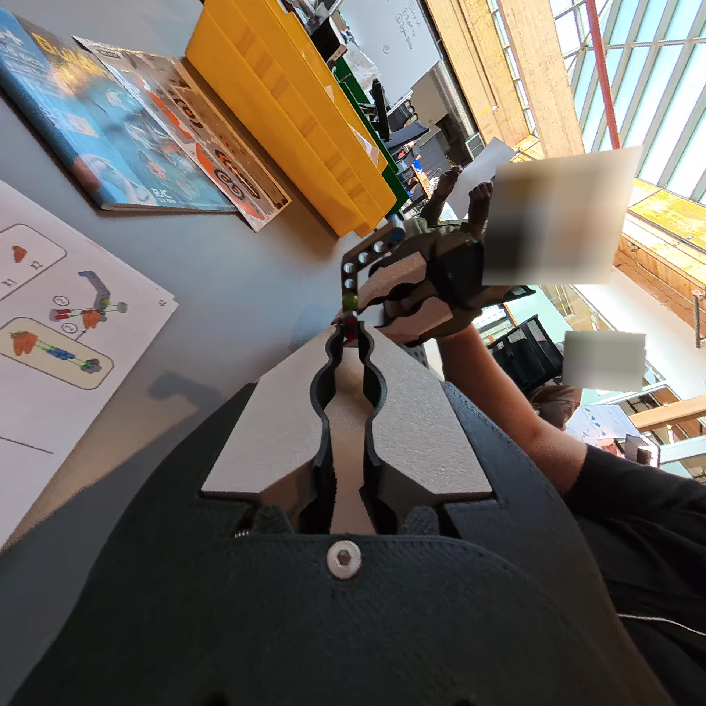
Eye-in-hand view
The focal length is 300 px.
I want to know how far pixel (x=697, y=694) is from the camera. Around 8.8 in.
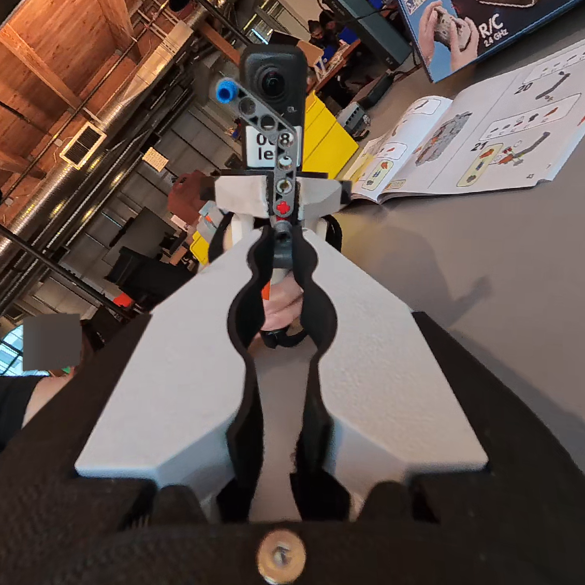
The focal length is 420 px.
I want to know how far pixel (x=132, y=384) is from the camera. Around 3.1 in.
